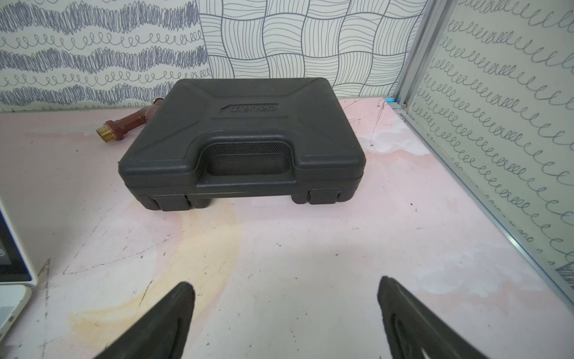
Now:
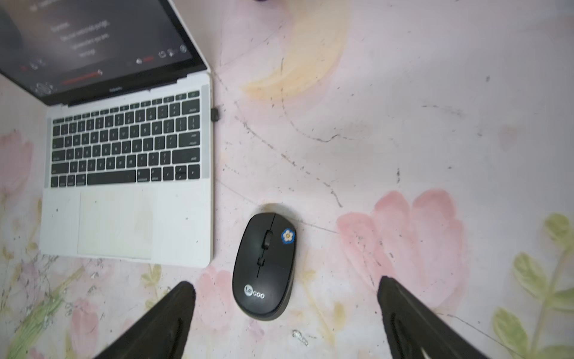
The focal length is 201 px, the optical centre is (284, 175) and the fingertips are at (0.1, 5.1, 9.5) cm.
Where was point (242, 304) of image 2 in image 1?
out of view
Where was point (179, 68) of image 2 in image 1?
out of view
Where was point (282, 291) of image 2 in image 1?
out of view
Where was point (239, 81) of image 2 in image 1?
[74, 305]
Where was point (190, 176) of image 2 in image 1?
out of view
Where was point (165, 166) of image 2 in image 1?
out of view
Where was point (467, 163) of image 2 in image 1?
out of view
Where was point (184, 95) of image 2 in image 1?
out of view
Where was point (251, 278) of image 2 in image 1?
out of view
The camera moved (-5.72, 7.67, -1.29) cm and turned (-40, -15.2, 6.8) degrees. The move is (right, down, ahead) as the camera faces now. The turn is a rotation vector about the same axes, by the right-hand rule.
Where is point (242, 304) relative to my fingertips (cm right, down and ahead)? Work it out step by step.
Same point in image 1: out of view, so can't triangulate
Depth by eye ≈ 19.1 cm
Right of the camera ≈ -4.0 cm
Down from the camera ≈ 11.5 cm
Offset = (right, down, depth) − fingertips = (-4.0, 11.5, 19.1) − (0.1, 5.1, 9.5) = (-4.1, 6.4, 9.6) cm
Would closing now pinch that exact spot? no
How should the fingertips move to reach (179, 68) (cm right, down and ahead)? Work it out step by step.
Same point in image 1: out of view, so can't triangulate
Depth by eye ≈ 24.2 cm
Right of the camera ≈ -12.6 cm
Down from the camera ≈ -12.0 cm
Offset = (right, down, depth) − fingertips = (-12.6, -12.0, 24.2) − (0.1, 5.1, 9.5) = (-12.7, -17.1, 14.7) cm
Would closing now pinch that exact spot? no
